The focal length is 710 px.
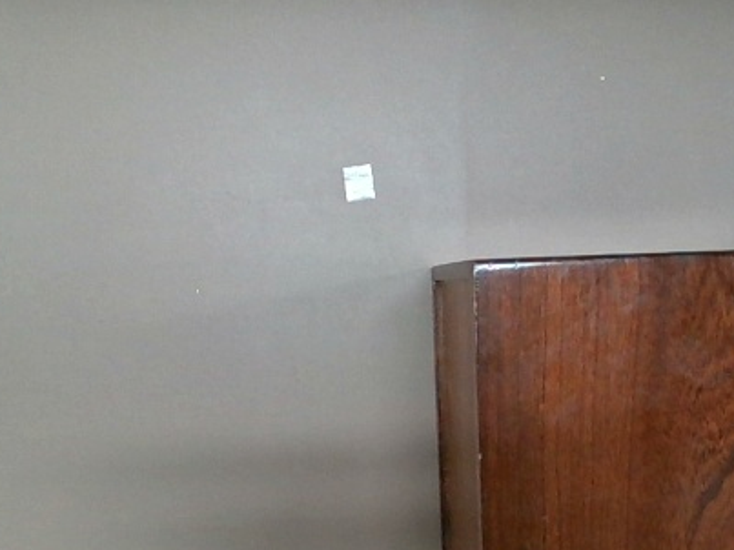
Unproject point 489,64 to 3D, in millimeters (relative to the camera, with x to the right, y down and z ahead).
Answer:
(105, -180, 619)

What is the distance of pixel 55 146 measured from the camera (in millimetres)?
606

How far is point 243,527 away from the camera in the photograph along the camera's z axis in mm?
605

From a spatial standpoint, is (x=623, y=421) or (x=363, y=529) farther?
(x=363, y=529)

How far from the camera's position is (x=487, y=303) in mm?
405

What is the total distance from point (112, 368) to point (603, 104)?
484 mm

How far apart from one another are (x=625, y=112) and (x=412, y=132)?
186 mm

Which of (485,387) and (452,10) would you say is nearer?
(485,387)

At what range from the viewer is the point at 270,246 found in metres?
0.611

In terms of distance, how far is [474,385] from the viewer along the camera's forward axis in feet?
1.347

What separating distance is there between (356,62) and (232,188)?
0.151 metres

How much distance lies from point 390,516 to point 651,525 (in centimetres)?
25.8

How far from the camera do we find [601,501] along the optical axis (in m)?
0.406

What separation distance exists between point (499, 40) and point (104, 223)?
374 millimetres

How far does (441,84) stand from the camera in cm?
61.7

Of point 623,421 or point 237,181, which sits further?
point 237,181

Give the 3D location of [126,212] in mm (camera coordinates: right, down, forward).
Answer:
(-207, -54, 607)

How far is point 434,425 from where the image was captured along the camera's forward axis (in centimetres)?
61.2

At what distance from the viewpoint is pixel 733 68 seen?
625mm

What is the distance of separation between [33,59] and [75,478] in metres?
0.363

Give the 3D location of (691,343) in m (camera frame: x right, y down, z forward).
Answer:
(0.188, 0.040, 0.409)
